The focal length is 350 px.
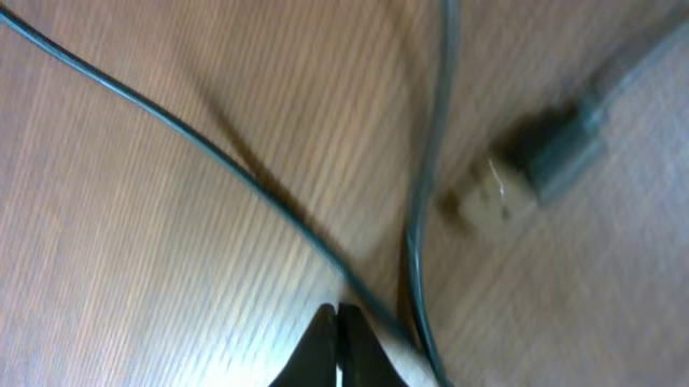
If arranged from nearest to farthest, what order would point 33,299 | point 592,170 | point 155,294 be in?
1. point 592,170
2. point 155,294
3. point 33,299

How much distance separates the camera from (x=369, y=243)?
10.2 centimetres

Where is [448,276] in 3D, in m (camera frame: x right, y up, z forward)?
(0.029, -0.023, 0.095)

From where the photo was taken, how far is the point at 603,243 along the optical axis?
0.083m

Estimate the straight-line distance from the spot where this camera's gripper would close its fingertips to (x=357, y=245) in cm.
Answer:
2.2

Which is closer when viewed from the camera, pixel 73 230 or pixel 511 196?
pixel 511 196

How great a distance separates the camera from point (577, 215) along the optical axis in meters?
0.084

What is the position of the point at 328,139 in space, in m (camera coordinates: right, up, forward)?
(-0.004, 0.016, 0.103)

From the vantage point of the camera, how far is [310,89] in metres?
0.104

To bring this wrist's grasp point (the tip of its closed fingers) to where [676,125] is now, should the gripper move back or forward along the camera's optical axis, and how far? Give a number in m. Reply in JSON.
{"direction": "back", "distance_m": 0.018}

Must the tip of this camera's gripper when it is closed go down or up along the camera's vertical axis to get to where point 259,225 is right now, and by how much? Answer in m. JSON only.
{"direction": "up", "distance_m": 0.024}

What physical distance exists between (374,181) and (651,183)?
2.57 inches

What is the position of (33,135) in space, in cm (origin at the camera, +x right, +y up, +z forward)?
(-12.8, 2.4, 14.4)

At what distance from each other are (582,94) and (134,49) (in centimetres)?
14.0

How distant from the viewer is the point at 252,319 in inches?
4.61

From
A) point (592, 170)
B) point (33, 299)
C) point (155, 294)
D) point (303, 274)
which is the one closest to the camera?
point (592, 170)

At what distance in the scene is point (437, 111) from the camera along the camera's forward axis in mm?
93

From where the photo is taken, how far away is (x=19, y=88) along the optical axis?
144mm

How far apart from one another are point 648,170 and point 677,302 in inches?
1.23

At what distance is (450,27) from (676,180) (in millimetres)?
63

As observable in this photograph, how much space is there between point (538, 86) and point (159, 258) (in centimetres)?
13.3

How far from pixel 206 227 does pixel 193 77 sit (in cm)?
5.1

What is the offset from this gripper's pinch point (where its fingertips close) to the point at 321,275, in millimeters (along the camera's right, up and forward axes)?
(-6, 9, 13)

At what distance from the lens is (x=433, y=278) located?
0.318 feet

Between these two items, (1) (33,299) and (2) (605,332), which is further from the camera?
(1) (33,299)

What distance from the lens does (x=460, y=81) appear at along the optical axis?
0.090 m

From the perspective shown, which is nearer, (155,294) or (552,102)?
(552,102)
